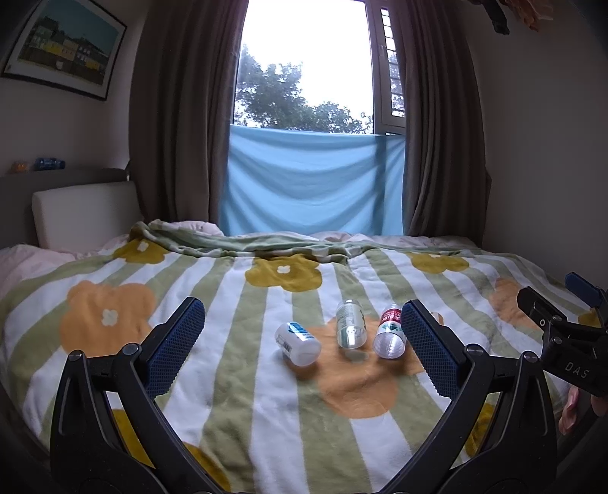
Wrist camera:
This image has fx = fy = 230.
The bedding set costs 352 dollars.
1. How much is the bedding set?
352 dollars
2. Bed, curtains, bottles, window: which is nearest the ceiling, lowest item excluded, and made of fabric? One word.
Curtains
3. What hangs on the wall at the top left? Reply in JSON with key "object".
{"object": "framed picture"}
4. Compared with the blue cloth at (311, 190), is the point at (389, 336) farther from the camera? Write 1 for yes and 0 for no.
0
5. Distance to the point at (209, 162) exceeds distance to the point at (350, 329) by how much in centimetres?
76.0 cm.
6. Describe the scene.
A bedroom is seen from behind a black gripper, with a striped, flower-patterned cover spread over the bed. Three bottles lie on the cover. Behind the bed, dark curtains frame a window with trees outside and a light blue cloth across its lower part.
